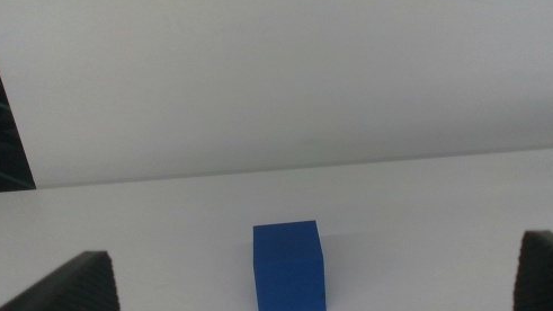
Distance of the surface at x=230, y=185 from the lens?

Approximately 22.3 in.

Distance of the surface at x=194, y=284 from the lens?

Approximately 16.4 in.

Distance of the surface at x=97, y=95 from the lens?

Approximately 23.1 in.

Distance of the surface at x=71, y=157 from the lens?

Approximately 24.3 in.

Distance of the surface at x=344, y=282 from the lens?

Approximately 16.0 in.

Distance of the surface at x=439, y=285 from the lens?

Approximately 15.6 in.

